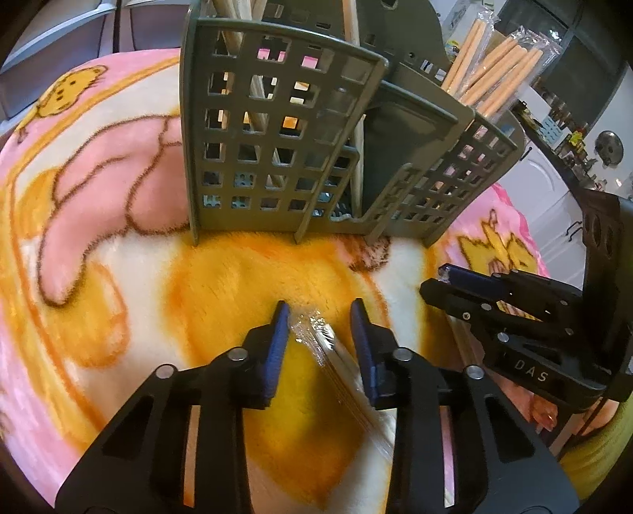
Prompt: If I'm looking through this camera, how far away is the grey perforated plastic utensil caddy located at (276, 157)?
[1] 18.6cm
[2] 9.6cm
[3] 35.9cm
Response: 2

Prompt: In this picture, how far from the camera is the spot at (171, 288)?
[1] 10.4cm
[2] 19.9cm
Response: 1

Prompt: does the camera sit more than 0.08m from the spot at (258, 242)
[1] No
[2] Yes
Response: 2

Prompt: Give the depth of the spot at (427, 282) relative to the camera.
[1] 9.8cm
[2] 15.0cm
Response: 2

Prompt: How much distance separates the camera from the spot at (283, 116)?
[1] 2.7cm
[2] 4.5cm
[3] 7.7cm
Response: 3

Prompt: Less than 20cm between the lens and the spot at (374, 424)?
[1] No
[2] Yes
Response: 2

